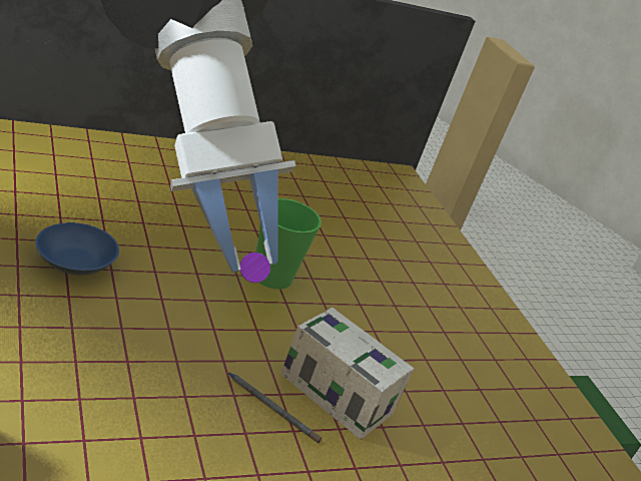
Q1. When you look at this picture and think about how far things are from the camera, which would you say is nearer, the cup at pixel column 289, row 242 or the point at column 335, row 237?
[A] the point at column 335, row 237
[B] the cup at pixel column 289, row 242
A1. B

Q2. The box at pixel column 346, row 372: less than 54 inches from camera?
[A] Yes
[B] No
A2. A

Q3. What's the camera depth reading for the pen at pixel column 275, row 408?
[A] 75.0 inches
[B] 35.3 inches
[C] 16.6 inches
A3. B

